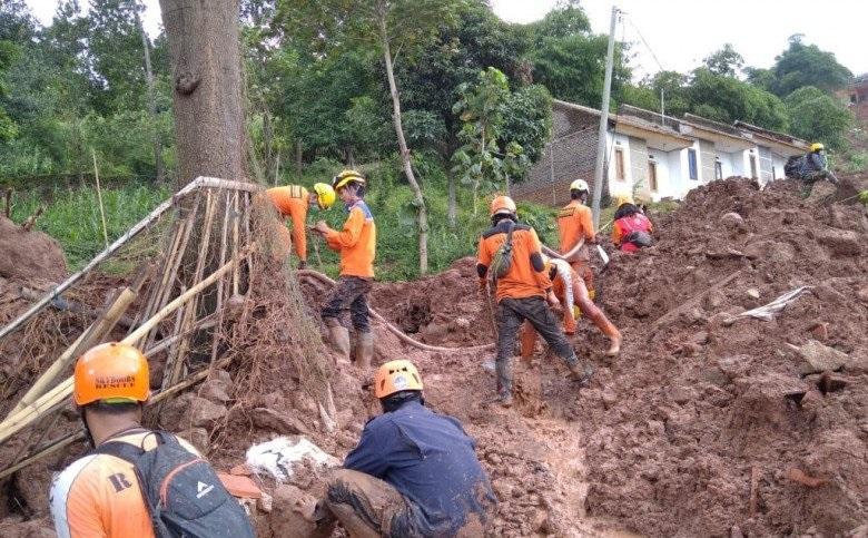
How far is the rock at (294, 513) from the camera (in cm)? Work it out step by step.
Endpoints: (292, 485), (292, 537)
Physical span ≈ 28.6 cm
Span in the image = 537 - 485 = 52 px
Focal length ≈ 830 px
Depth = focal length * physical span / span in the image = 830 * 28.6 / 52 = 456.5 cm
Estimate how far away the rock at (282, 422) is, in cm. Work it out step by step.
Endpoints: (249, 414), (308, 430)
Physical span ≈ 42.0 cm
Span in the image = sqrt((308 - 249)^2 + (430 - 414)^2) = 61 px
Depth = focal length * physical span / span in the image = 830 * 42.0 / 61 = 571.5 cm
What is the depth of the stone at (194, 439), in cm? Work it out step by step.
Endpoints: (179, 431), (207, 453)
Physical span ≈ 22.8 cm
Span in the image = sqrt((207 - 179)^2 + (453 - 431)^2) = 36 px
Depth = focal length * physical span / span in the image = 830 * 22.8 / 36 = 525.7 cm
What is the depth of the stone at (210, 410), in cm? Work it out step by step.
Endpoints: (188, 412), (226, 412)
Physical span ≈ 25.5 cm
Span in the image = 226 - 188 = 38 px
Depth = focal length * physical span / span in the image = 830 * 25.5 / 38 = 557.0 cm
